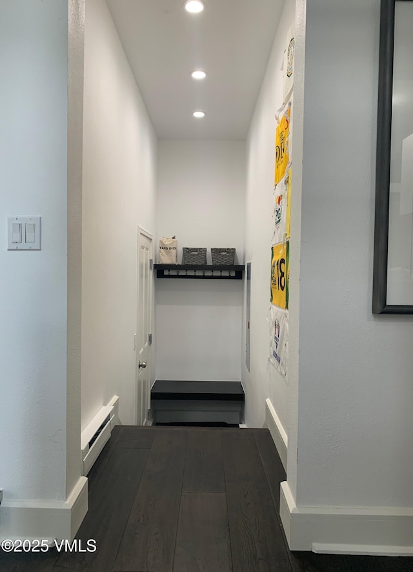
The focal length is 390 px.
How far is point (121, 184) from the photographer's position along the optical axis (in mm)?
2684

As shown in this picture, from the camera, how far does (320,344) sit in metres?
1.31

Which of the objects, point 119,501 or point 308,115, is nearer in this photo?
point 308,115

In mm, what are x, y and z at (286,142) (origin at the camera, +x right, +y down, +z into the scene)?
(419, -754, 2041)

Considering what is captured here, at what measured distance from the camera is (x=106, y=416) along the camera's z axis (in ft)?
7.04

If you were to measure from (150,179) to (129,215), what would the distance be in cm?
126

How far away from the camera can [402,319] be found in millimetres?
1311

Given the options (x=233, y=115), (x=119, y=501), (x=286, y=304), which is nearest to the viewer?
(x=119, y=501)

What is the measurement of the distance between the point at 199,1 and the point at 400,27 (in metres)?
1.40

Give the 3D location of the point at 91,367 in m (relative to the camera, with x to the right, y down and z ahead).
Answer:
(-0.60, 0.42, 2.03)

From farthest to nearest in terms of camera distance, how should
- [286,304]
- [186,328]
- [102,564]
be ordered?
[186,328], [286,304], [102,564]

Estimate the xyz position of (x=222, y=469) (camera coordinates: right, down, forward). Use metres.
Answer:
(0.07, 0.86, 1.83)

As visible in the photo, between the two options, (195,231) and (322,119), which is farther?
(195,231)

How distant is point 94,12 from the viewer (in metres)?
2.04

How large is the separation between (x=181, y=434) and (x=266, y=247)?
1.39 m

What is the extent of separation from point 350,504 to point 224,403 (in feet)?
10.1

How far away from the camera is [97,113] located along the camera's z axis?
210 centimetres

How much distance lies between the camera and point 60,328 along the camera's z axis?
1321mm

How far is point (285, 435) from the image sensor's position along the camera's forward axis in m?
1.94

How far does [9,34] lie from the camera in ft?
4.30

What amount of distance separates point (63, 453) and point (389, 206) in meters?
1.38

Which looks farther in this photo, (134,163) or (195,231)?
(195,231)

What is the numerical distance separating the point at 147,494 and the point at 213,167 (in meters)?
3.81
